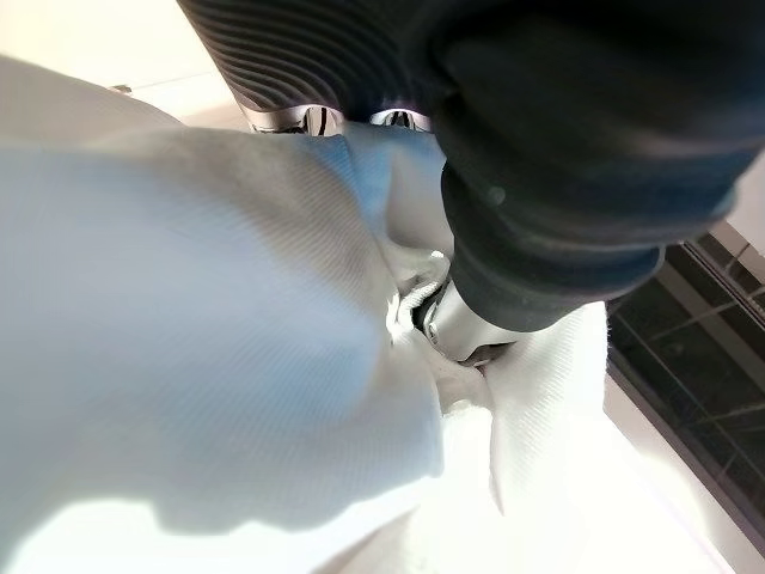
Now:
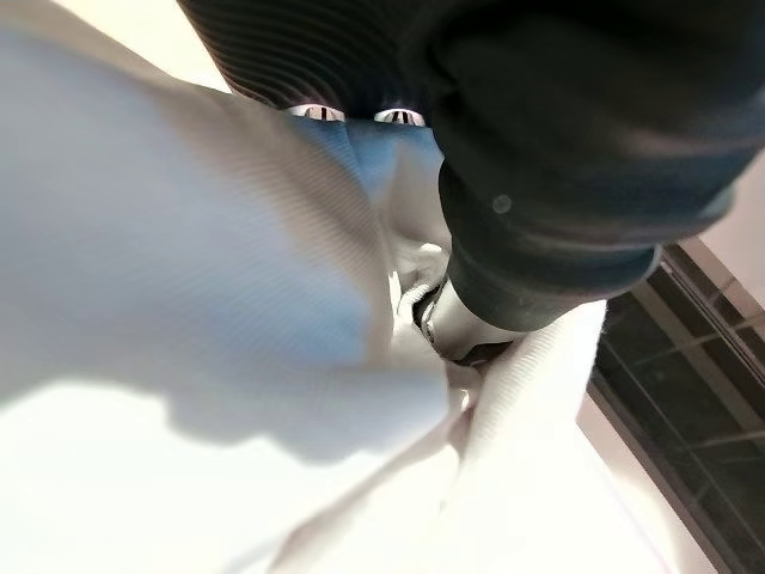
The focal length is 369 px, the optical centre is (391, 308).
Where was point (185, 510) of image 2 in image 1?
out of view
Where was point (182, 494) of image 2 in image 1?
out of view
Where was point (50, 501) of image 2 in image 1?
out of view
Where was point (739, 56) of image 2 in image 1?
on the gripper
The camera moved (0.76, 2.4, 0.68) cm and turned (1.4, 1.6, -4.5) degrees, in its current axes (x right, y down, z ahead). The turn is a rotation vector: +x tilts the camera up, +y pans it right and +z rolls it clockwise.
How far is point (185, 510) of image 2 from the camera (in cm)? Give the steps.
Same point in image 1: out of view, so can't triangulate
Estimated depth ≈ 7.5 cm
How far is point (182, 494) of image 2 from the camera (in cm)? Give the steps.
Same point in image 1: out of view, so can't triangulate
Estimated depth ≈ 7.5 cm
